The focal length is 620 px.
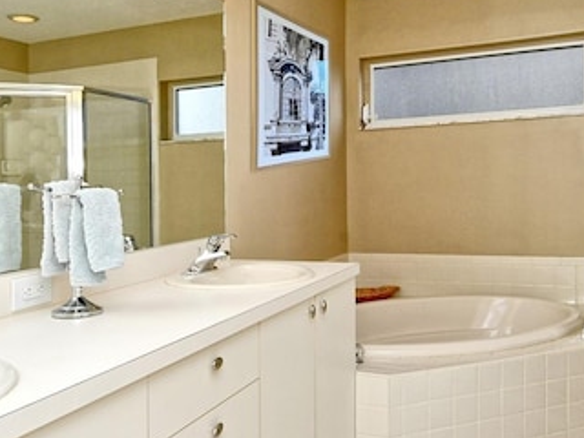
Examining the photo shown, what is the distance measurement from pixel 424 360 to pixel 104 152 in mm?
1424

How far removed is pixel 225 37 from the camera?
2416mm

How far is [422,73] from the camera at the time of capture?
3664mm

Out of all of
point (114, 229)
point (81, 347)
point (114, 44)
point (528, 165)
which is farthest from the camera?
point (528, 165)

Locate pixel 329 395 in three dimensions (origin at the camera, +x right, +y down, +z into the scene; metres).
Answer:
(0.12, 0.57, 2.05)

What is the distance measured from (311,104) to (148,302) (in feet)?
5.97

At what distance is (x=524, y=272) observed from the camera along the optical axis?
3.41m

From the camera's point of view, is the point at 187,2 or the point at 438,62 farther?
the point at 438,62

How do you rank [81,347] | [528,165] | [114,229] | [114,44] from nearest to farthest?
[81,347]
[114,229]
[114,44]
[528,165]

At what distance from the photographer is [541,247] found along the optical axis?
11.1 ft

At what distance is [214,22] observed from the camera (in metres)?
2.35

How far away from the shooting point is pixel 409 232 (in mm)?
3679

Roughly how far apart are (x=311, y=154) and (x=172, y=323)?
200 centimetres

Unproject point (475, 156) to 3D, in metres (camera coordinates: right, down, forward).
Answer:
(1.03, -0.36, 3.50)

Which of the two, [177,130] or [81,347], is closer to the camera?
[81,347]

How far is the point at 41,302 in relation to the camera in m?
1.58

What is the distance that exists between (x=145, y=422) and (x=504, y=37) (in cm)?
297

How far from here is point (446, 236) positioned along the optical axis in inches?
142

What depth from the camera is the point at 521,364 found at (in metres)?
2.45

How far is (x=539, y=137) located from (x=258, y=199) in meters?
1.65

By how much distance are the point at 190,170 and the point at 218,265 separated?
1.19 feet

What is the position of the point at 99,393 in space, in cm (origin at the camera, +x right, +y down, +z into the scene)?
(-31, 28, 101)
